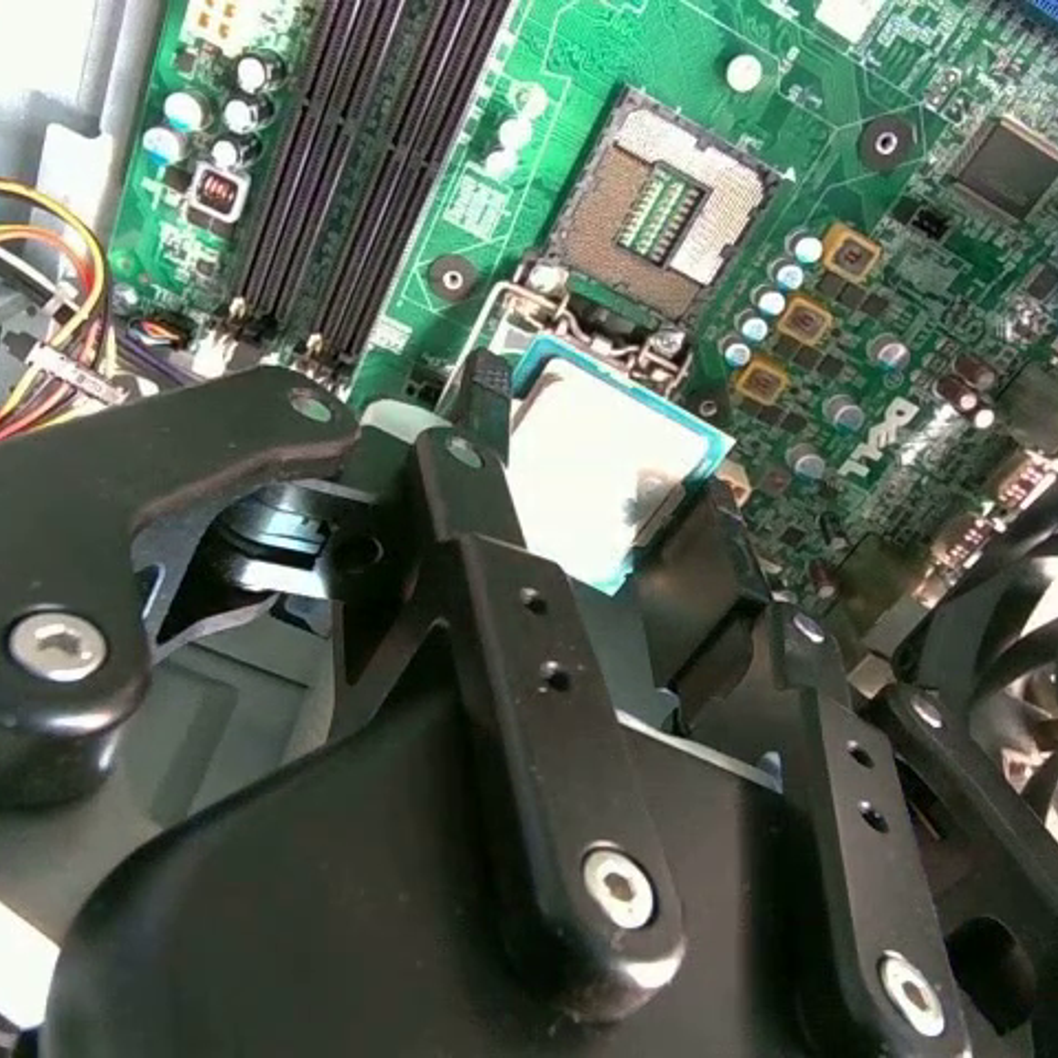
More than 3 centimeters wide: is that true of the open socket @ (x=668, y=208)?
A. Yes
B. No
A

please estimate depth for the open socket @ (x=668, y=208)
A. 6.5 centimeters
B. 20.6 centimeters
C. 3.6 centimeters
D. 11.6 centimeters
B

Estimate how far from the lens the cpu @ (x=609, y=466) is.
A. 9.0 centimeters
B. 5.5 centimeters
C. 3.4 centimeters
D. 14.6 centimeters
D

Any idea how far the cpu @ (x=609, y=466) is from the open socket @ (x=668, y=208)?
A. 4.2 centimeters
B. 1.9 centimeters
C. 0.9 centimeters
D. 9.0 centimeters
D

